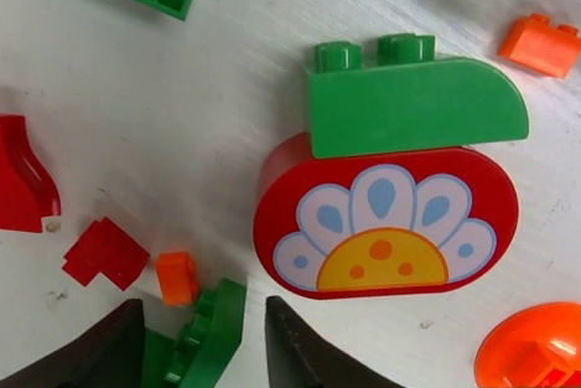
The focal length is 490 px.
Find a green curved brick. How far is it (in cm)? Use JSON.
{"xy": [408, 102], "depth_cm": 10.7}
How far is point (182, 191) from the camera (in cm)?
15.3
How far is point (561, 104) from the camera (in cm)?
13.3
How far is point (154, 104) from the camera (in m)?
0.143
